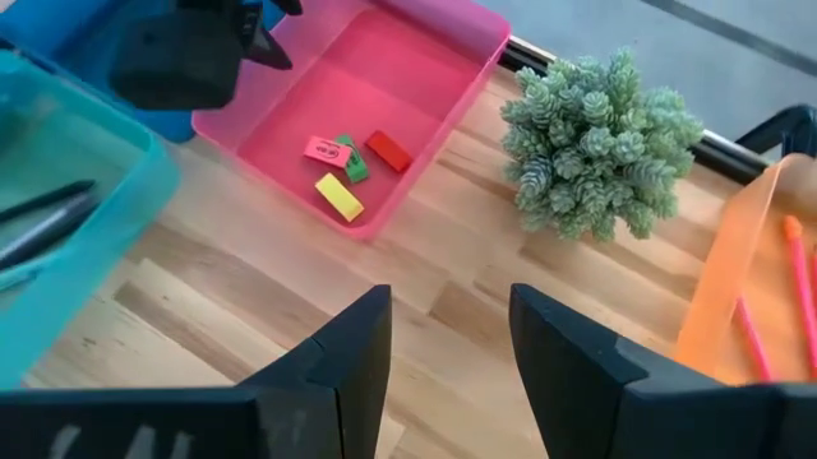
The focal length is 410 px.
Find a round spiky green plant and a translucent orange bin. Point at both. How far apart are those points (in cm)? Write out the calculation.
Round spiky green plant: at (598, 125), depth ≈ 28.9 cm
Translucent orange bin: at (753, 287), depth ≈ 38.6 cm
Offset in the image plane ≈ 22.9 cm
Depth offset = 38.6 - 28.9 = 9.7 cm
Distance = sqrt(offset in the image plane^2 + depth offset^2) = sqrt(22.9^2 + 9.7^2) = 24.9 cm
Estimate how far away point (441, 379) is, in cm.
35.4
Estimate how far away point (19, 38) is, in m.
0.39
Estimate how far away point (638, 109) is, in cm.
28.8
